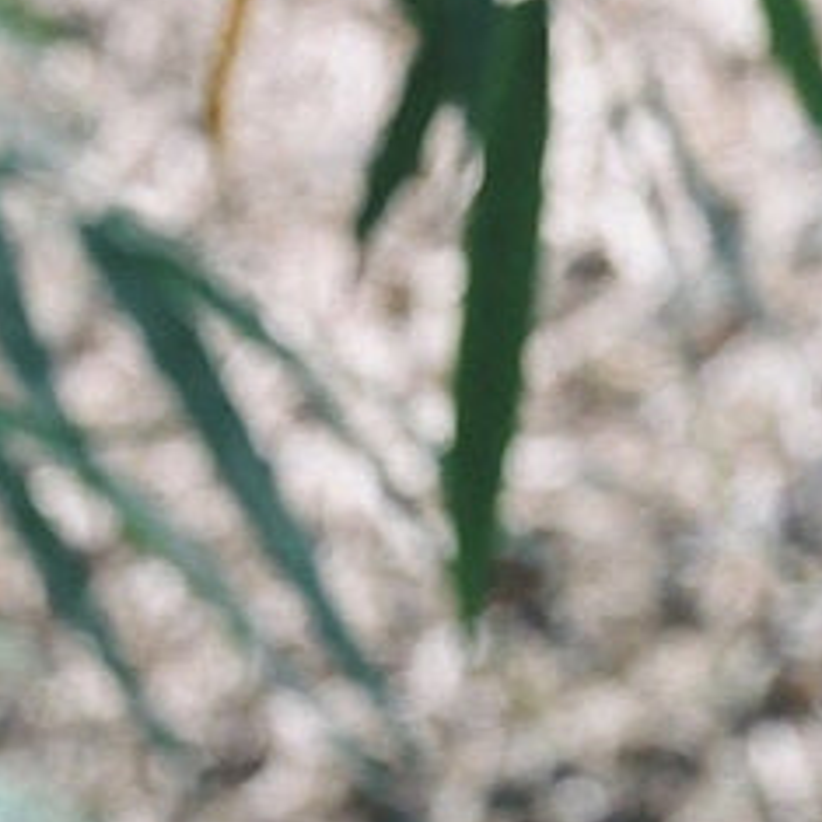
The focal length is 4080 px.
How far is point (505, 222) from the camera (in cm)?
64.4
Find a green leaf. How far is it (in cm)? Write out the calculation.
Location: (498, 288)
Opposite edges: (463, 617), (526, 1)
Span in the image = √((526 − 463)² + (617 − 1)²) = 619 px
True span ≈ 9.8 cm
Depth = focal length × true span ÷ span in the image = 4080 × 9.8 ÷ 619 = 64.6 cm
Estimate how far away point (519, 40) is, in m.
0.644
